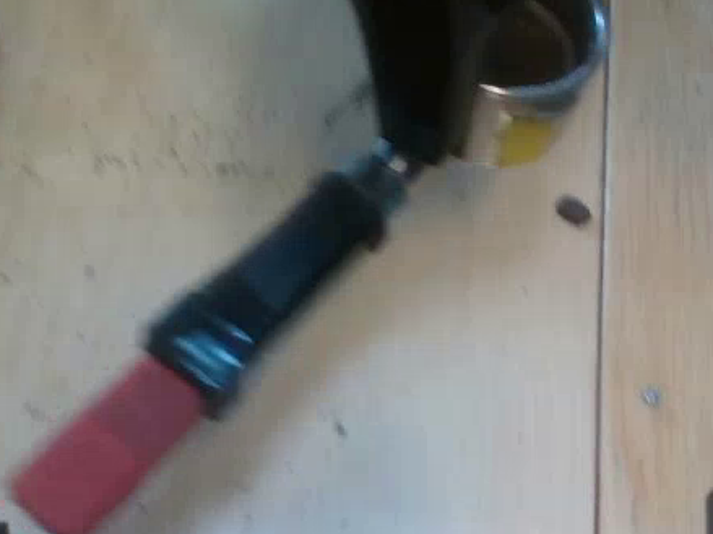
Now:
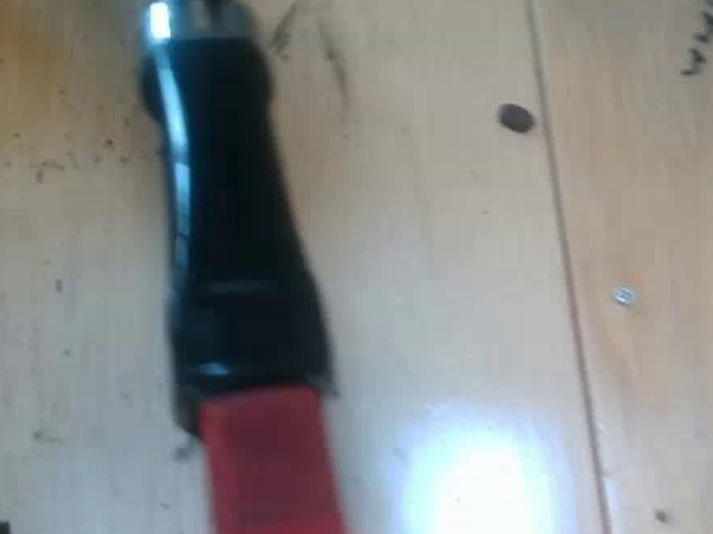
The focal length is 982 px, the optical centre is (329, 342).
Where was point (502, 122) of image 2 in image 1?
[559, 211]
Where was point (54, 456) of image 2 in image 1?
[40, 432]
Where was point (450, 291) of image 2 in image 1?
[478, 356]
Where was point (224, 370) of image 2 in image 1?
moved
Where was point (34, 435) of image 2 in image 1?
[27, 407]
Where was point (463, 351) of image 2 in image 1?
[480, 417]
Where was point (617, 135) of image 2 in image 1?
[670, 246]
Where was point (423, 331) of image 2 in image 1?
[443, 389]
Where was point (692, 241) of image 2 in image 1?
out of view
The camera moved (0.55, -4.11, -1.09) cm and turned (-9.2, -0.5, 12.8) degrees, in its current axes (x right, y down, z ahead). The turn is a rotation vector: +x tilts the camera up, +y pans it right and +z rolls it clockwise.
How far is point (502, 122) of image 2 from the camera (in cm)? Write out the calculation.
Same point in image 1: (559, 211)
Lens distortion: small
With the camera's turn undone = (559, 211) rotated by (9.2, 0.5, -12.8) degrees = (523, -5)
Shift in y = -5 - 122 = -127 px
Pixels from centre = -5 - 342 = -347 px
Depth = (focal length × move down - pixels from centre × move ahead) / shift = (982 × (-4.11) - (-347) × (-1.09)) / (-127) = (-4036.02 - 378.23) / (-127) = -4414.25 / (-127) = 34.8 cm
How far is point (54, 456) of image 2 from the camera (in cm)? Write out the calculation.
Same point in image 1: (40, 432)
Lens distortion: small
With the camera's turn undone = (40, 432) rotated by (9.2, 0.5, -12.8) degrees = (61, 336)
Shift in y = 336 - 456 = -120 px
Pixels from centre = 336 - 342 = -6 px
Depth = (focal length × move down - pixels from centre × move ahead) / shift = (982 × (-4.11) - (-6) × (-1.09)) / (-120) = (-4036.02 - 6.54) / (-120) = -4042.56 / (-120) = 33.7 cm
